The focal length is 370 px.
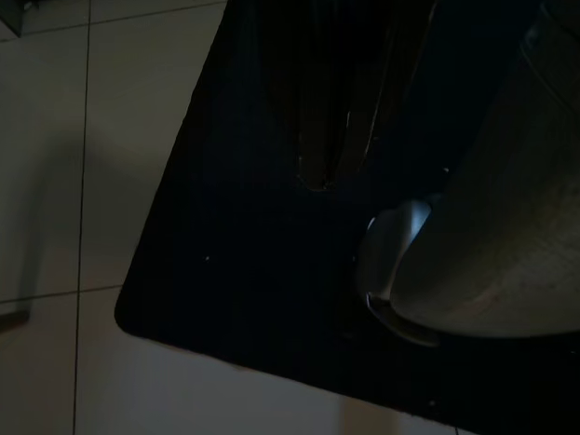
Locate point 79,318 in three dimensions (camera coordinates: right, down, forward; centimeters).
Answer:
(-42.6, 20.4, 73.9)

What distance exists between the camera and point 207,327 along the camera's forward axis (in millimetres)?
706

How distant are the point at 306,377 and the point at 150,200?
0.480 m

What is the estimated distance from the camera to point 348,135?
0.076m

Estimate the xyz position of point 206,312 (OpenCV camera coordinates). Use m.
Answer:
(-0.163, 0.185, 0.712)

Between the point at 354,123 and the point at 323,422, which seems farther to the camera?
the point at 323,422

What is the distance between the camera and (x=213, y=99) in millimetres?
833

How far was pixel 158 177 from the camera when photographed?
0.800 metres

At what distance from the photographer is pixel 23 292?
76.5 cm

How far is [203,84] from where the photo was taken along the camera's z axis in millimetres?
847

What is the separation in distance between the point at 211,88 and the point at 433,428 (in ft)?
2.678

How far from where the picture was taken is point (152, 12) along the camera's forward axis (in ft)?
3.004

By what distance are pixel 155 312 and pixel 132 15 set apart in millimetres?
724

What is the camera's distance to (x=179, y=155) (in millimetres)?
804

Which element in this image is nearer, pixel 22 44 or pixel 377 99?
pixel 377 99

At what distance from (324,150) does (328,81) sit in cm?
1.7

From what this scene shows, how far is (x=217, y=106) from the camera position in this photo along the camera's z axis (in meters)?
0.827

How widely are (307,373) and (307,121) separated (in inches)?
26.36

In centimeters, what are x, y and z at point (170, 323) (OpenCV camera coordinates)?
(-23.3, 20.7, 71.2)

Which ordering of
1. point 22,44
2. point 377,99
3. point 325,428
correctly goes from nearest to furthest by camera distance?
point 377,99, point 325,428, point 22,44

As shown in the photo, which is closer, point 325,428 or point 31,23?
point 325,428

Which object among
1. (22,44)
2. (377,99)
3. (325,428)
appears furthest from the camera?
(22,44)

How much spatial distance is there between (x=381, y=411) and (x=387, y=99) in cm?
69.6
